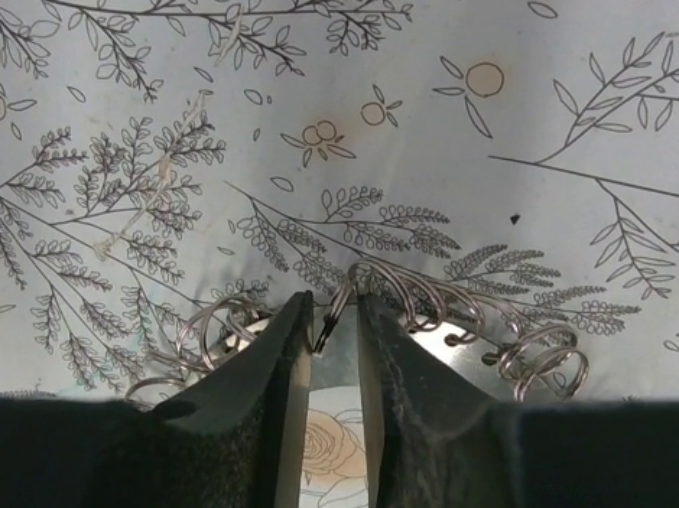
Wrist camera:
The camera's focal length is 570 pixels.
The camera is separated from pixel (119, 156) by 16 centimetres.
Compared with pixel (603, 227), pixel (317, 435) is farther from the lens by 4 centimetres.
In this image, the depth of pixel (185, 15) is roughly 14 centimetres.
